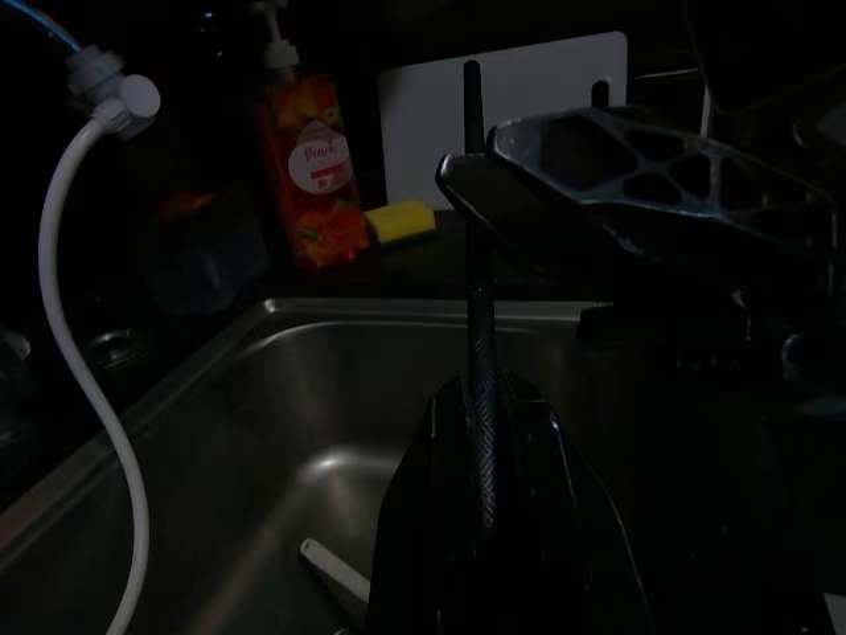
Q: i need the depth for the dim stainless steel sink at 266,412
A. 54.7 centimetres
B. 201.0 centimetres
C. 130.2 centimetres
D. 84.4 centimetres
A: A
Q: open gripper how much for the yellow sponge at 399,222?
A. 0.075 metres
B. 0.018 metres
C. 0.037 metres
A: A
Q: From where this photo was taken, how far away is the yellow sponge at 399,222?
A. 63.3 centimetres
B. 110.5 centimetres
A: A
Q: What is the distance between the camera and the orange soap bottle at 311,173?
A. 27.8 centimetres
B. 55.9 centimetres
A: B
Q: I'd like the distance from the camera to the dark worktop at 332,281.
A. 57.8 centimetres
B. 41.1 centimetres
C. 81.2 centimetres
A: A
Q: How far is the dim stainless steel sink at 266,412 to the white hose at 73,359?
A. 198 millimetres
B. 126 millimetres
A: A
